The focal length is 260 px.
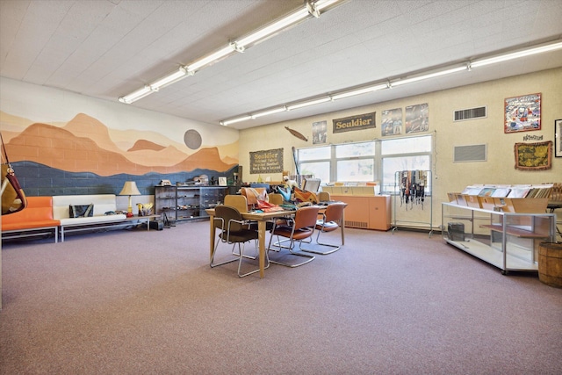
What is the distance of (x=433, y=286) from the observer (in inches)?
117

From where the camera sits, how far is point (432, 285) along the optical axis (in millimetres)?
2984

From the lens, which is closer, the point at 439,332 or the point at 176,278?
the point at 439,332

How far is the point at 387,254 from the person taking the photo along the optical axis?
14.3 feet

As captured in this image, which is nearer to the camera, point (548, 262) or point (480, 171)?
point (548, 262)

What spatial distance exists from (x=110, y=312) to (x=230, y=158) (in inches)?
312

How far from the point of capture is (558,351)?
1.81m

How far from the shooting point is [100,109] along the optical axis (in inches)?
266

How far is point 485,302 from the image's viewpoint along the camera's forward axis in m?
2.56

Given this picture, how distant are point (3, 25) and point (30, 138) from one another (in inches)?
118

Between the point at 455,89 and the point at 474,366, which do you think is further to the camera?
the point at 455,89

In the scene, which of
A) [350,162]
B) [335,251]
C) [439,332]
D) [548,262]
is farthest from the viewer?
[350,162]

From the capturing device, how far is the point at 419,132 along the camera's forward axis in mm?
6391

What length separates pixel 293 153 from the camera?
8.73m

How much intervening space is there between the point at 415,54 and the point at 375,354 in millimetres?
4584

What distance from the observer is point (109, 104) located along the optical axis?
6934 millimetres

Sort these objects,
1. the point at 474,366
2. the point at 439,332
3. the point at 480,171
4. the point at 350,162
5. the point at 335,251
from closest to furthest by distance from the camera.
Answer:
the point at 474,366 → the point at 439,332 → the point at 335,251 → the point at 480,171 → the point at 350,162

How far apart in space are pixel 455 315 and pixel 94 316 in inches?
124

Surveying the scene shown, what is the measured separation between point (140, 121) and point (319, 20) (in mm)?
6035

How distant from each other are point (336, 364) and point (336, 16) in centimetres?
378

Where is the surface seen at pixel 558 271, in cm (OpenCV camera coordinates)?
(304, 92, 290)

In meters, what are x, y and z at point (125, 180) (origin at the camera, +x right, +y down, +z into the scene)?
(-4.25, -0.19, 7.22)

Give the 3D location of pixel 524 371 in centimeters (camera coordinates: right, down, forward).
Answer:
(150, 113, 164)
